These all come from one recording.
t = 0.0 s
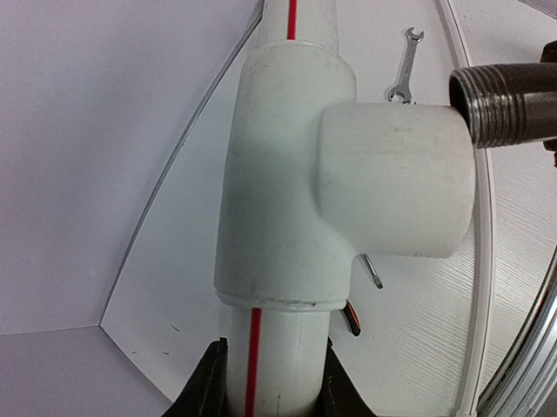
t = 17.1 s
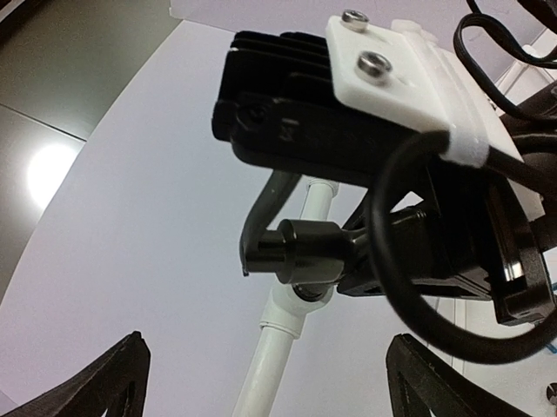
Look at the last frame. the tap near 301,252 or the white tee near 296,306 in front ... The tap.
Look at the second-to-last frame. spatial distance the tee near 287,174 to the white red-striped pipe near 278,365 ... 42 mm.
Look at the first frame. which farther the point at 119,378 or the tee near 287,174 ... The point at 119,378.
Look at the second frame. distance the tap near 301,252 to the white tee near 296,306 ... 93 mm.
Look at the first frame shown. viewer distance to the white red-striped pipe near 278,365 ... 58 mm.
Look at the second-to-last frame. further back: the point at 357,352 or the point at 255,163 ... The point at 357,352.
